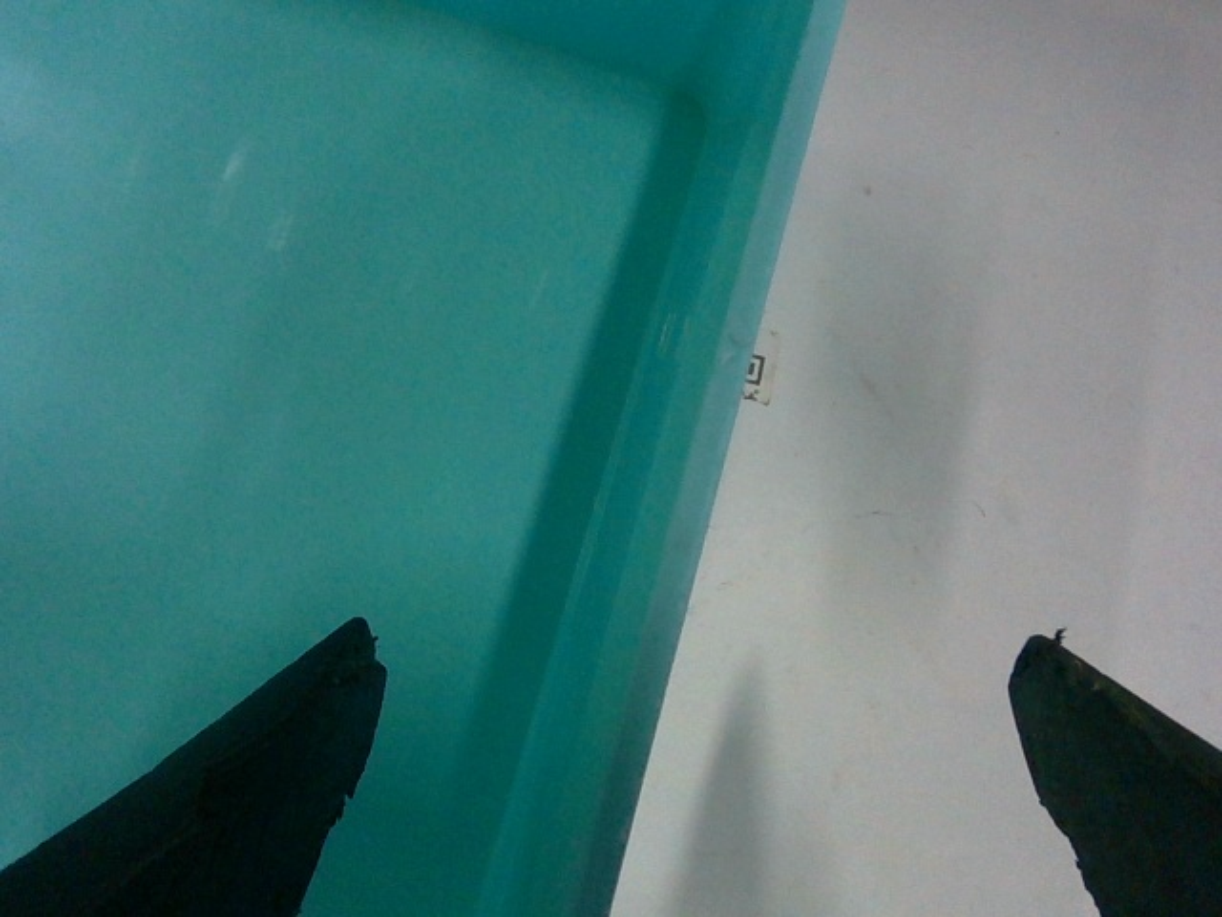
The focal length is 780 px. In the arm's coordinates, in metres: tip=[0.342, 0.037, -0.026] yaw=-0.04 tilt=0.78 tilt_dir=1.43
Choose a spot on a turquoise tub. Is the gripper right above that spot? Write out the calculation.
Turquoise tub: pixel (384, 287)
Spot straight below the gripper: (641, 651)
Offset right in the picture ≈ -0.059 m
Offset up in the picture ≈ 0.079 m
Picture right, in the arm's axes = (cos(yaw), sin(yaw)) = (cos(-0.04), sin(-0.04)) = (0.999, -0.040)
Picture up, in the arm's axes = (-sin(yaw), cos(yaw)) = (0.040, 0.999)
Move = offset right · picture right + offset up · picture up = -0.059 · (0.999, -0.040) + 0.079 · (0.040, 0.999) = (-0.056, 0.081) m
Goal = tip + move = (0.342, 0.037) + (-0.056, 0.081) = (0.286, 0.118) m
Distance to move = √((-0.056)² + 0.081²) = 0.098 m
Lined up (within 0.02 m)? 0.098 ≥ 0.02, so no
